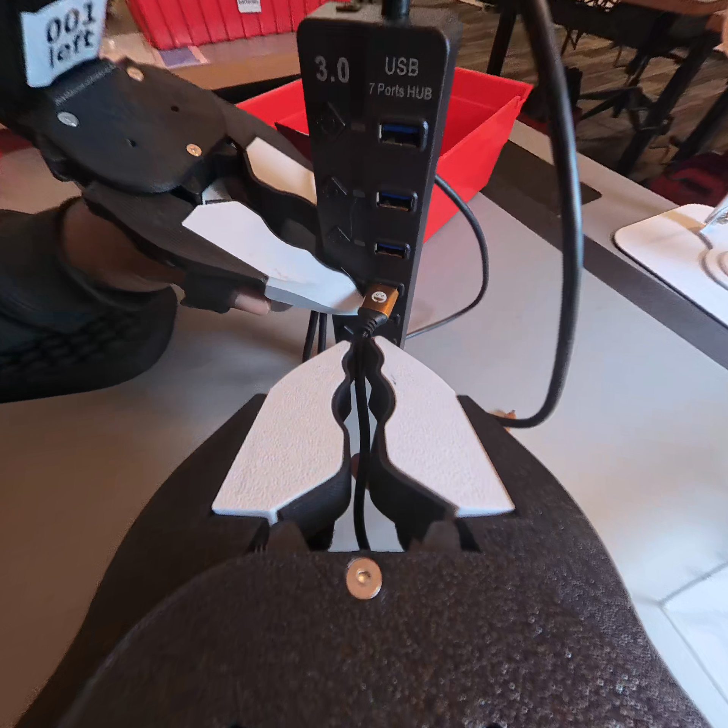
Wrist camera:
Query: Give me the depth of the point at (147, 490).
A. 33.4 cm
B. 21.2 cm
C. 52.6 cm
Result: B
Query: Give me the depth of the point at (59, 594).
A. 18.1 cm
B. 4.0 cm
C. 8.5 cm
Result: A
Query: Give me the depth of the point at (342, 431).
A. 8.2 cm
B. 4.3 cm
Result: A
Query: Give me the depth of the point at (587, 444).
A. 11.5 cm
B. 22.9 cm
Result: B
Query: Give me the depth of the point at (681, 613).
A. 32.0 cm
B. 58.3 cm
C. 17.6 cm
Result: C
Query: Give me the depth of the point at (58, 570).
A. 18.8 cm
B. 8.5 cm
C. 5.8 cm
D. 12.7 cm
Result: A
